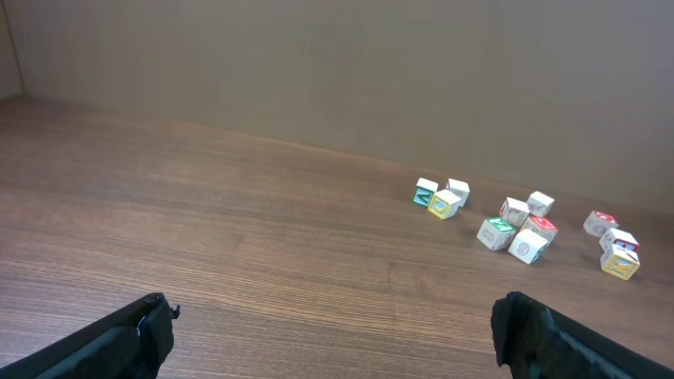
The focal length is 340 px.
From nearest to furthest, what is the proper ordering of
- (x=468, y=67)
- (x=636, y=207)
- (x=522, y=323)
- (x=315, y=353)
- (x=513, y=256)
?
1. (x=522, y=323)
2. (x=315, y=353)
3. (x=513, y=256)
4. (x=468, y=67)
5. (x=636, y=207)

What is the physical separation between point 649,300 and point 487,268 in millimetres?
207

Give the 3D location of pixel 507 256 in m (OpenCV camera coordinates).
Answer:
(0.219, 0.085, 0.440)

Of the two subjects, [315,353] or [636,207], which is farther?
[636,207]

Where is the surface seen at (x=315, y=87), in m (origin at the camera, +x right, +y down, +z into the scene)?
(-0.038, -0.173, 0.577)

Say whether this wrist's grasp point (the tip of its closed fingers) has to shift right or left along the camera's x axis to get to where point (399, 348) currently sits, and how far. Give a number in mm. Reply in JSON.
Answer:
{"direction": "right", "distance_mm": 53}

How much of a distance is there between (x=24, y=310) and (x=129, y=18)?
0.466 metres

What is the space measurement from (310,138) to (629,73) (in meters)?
0.538

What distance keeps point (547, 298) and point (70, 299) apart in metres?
0.466

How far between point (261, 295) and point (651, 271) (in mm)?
539

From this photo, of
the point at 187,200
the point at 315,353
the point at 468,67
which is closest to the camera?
the point at 315,353

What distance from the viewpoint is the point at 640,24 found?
516 millimetres

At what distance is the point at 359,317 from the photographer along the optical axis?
0.312 m

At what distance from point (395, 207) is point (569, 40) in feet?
1.257

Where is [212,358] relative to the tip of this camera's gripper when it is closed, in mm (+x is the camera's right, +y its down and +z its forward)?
(-93, 91, 158)

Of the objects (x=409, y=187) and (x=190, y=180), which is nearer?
(x=190, y=180)

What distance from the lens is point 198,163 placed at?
1.632 feet

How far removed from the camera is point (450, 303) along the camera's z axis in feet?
1.141

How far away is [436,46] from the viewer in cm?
53.9

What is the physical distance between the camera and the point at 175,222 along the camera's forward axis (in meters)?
0.376

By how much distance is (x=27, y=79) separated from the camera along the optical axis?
0.590m

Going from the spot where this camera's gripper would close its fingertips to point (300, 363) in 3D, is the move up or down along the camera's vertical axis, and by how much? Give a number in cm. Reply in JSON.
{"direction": "down", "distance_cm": 10.0}

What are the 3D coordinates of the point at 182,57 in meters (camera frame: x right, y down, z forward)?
(-0.256, -0.220, 0.560)

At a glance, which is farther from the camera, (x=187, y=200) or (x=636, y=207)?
(x=636, y=207)

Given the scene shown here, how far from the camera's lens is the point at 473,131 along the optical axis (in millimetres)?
606

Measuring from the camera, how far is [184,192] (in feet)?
1.405

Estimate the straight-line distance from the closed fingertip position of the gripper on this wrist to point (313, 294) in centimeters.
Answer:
24.1
